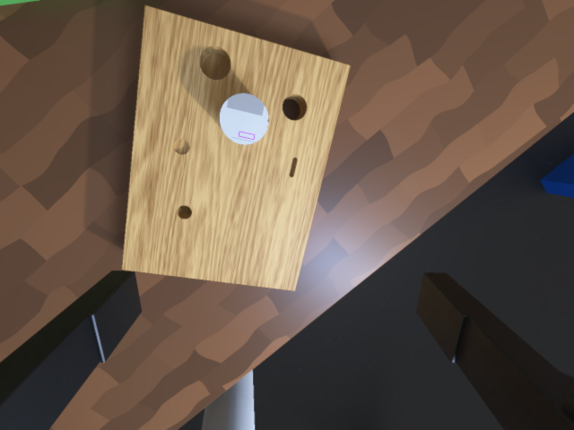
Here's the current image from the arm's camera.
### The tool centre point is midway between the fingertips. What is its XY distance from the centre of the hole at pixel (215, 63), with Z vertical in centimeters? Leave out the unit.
11.2

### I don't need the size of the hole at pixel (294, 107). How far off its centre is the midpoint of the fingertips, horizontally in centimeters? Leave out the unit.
8.3

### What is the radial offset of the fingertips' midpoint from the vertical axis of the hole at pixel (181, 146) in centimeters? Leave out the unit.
7.6

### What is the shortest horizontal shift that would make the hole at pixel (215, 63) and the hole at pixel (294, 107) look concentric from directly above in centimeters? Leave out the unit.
6.9

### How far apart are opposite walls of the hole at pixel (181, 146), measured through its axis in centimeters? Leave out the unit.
1.2

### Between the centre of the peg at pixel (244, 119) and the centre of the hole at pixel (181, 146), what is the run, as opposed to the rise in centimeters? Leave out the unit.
5.4

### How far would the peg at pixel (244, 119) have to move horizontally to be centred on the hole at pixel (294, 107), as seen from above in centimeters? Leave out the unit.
4.3

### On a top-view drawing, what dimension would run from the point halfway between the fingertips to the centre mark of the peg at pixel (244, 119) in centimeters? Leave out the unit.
6.7

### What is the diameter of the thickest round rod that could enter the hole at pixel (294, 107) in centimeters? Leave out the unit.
2.1

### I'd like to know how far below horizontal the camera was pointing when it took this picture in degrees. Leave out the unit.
73

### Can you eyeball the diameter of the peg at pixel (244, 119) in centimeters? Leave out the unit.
3.5

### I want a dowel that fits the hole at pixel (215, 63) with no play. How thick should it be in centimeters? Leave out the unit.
2.3

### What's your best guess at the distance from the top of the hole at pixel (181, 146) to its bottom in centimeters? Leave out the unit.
0.3

